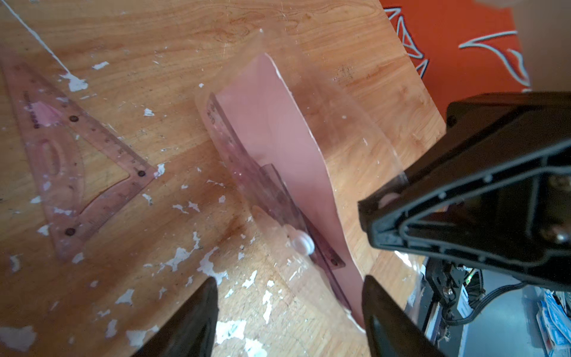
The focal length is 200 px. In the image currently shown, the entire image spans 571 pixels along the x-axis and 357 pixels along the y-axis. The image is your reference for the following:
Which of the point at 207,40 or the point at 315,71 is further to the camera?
the point at 315,71

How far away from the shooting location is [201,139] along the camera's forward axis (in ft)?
0.564

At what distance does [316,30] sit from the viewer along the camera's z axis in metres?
0.296

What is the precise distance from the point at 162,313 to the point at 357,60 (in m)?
0.386

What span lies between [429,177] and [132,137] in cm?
18.8

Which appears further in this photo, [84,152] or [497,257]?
[84,152]

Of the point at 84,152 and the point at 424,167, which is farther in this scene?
the point at 84,152

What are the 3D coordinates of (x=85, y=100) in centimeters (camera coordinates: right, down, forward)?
(-14.1, -4.7, 13.8)

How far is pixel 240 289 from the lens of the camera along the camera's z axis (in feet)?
0.521

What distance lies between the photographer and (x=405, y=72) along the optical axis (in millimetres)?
419

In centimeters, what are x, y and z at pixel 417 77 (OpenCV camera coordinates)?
(28.8, -19.9, 44.6)

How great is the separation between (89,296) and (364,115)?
33.4 cm

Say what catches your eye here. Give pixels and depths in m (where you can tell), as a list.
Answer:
- clear ruler pouch (348,139)
- white snap button (302,242)
- set square (62,161): 0.125 m
- pink card insert (278,123)

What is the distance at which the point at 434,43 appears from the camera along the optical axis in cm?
48.7

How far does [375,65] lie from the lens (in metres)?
0.362

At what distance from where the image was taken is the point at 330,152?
0.249m

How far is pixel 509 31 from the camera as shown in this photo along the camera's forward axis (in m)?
0.402

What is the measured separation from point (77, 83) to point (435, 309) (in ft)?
1.463
